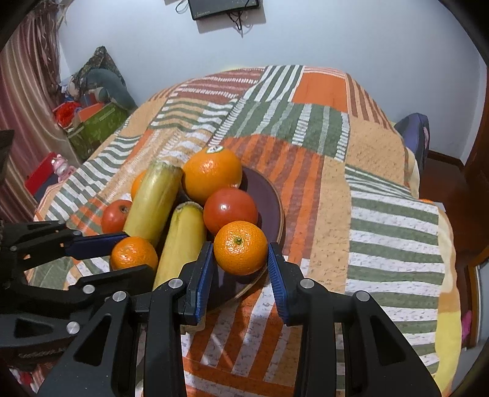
Horizontal direction for moving the patchwork cloth near (343, 175) to the dark brown plate near (228, 287)? (left/right) left
Seen from the wrist camera, is moving the small orange near (240, 243) toward the patchwork cloth near (343, 175) a move to the right or to the left? right
does moving the patchwork cloth near (343, 175) to the small orange near (240, 243) mean bringing it closer to the camera or farther from the camera? closer
Does the small orange near (240, 243) have a width below 18 mm? no
quick one: in the image, would the dark brown plate near (228, 287) go down or up to get to the patchwork cloth near (343, 175)? up
To get to the patchwork cloth near (343, 175), does the small orange near (240, 243) need to travel up or down in the frame? up
Tell me whether the dark brown plate near (228, 287) has to head closer to the camera or farther from the camera to reach the patchwork cloth near (343, 175). farther
